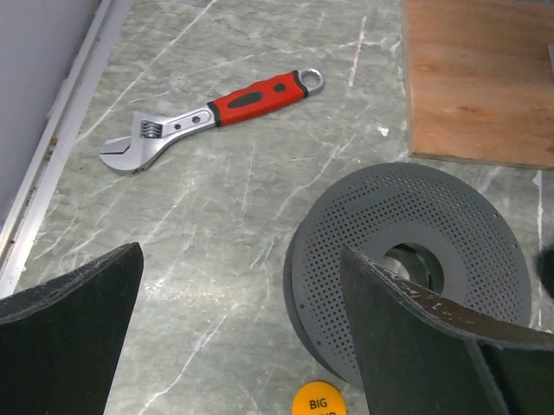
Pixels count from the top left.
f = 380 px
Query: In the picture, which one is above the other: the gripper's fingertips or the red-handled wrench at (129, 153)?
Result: the red-handled wrench at (129, 153)
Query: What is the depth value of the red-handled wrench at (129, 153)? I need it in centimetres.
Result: 38
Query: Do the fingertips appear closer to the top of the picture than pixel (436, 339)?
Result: yes
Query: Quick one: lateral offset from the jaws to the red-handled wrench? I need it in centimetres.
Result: left: 12
